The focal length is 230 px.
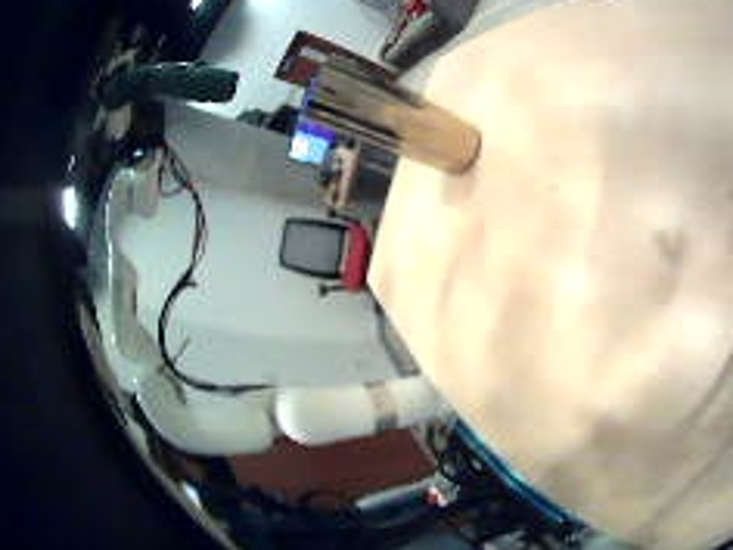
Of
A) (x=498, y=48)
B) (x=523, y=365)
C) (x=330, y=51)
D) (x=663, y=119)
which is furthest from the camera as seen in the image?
(x=330, y=51)

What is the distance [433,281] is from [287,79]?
3909 mm

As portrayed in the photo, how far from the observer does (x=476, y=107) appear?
1.090ft

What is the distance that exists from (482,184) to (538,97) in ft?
0.541

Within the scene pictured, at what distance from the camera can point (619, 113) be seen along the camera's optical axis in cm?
9.7

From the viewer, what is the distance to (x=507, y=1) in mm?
860

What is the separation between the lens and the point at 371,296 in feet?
8.399

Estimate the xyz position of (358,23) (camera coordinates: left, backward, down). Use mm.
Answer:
(662, -2492, -3678)

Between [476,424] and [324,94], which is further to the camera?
[476,424]

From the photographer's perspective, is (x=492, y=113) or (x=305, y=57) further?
(x=305, y=57)

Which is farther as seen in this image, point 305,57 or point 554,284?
point 305,57

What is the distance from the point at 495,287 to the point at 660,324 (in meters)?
0.209

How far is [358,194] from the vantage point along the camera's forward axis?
235.5 cm

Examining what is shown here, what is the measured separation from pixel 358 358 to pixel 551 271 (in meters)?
2.089

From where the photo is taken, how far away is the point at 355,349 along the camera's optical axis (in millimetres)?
2193

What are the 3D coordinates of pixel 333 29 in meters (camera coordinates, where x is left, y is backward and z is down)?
(0.999, -2.500, -3.422)

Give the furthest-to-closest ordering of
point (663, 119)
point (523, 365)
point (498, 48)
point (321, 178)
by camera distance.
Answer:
point (321, 178)
point (498, 48)
point (523, 365)
point (663, 119)

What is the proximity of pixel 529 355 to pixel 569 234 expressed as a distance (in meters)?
0.155

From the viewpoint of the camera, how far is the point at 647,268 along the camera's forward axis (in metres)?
0.101

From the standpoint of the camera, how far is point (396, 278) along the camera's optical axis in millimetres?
600

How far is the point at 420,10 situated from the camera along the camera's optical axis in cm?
165.7

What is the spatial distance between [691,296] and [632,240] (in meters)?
0.078

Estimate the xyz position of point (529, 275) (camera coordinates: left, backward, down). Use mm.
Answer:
(-187, -233, 9)
